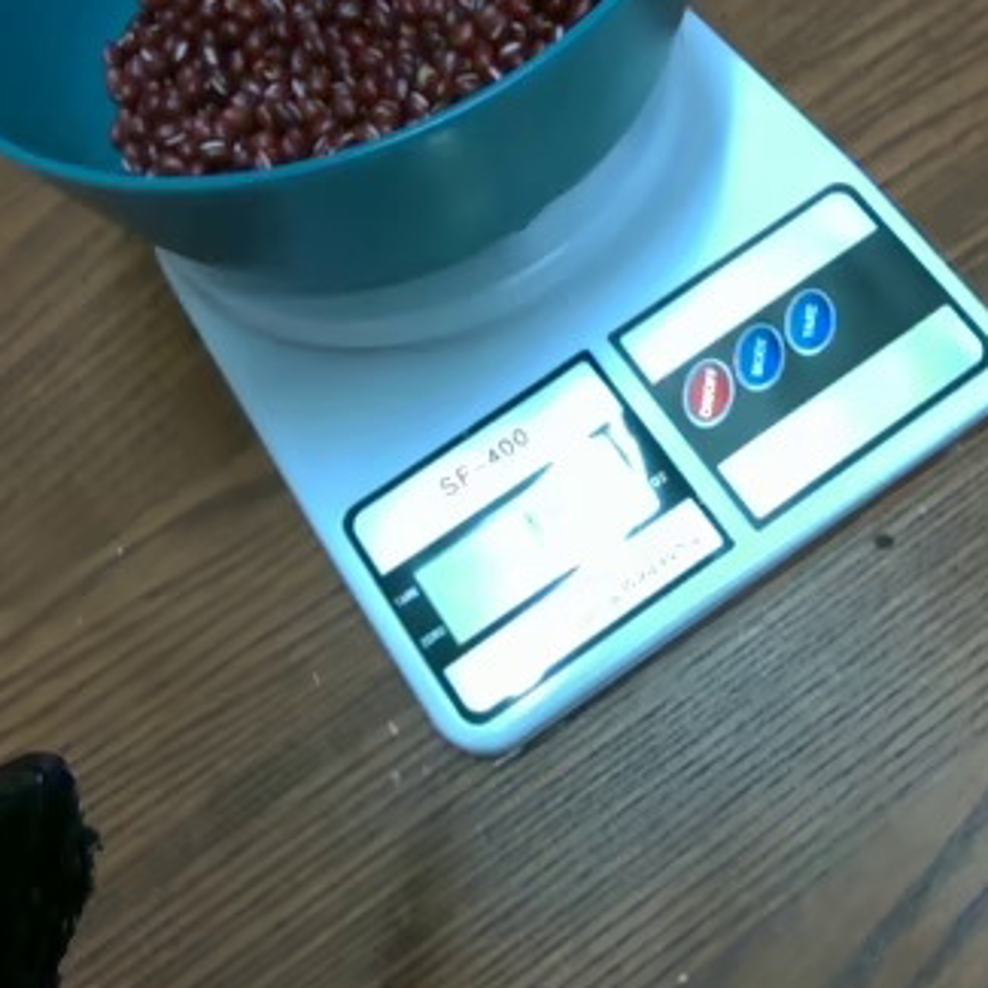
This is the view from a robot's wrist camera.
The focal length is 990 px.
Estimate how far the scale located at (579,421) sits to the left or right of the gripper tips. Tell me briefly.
2mm to the right, roughly.

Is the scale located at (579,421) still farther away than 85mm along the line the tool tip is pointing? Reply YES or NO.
YES

